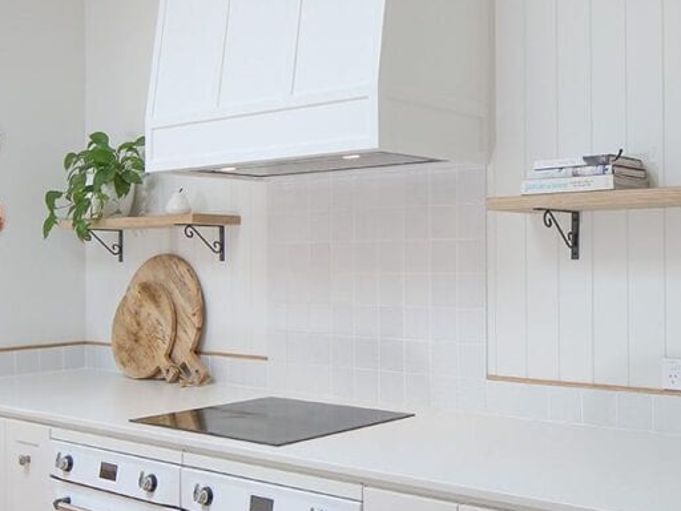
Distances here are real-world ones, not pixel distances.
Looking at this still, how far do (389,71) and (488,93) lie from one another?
15.7 inches

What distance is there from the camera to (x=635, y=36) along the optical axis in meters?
2.24

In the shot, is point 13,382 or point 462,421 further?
point 13,382

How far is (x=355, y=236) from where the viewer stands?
2871mm

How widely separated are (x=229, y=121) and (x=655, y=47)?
1161 mm

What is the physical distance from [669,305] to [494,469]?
647 mm

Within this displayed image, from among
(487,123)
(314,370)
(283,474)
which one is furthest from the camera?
(314,370)

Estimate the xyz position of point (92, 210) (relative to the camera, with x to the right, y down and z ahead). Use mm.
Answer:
(-896, -157, 3539)

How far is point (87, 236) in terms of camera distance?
11.6 ft

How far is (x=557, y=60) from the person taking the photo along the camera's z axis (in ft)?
7.85

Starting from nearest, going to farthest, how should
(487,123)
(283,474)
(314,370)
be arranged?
(283,474)
(487,123)
(314,370)

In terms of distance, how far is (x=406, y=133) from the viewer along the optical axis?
2.28 meters

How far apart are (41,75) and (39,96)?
0.08 metres

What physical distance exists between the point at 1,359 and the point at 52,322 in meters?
0.25

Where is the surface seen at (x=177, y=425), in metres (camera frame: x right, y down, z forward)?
(-0.43, 0.45, 2.50)

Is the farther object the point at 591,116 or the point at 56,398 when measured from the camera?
the point at 56,398

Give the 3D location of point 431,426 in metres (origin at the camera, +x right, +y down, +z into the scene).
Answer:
(0.24, 0.45, 2.40)

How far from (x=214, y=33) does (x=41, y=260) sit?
1464 millimetres

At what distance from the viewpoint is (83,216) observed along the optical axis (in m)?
3.52

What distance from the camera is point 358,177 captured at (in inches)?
113

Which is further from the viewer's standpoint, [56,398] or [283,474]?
[56,398]

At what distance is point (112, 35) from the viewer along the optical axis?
12.5 ft

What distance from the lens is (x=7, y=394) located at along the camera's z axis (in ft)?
10.4
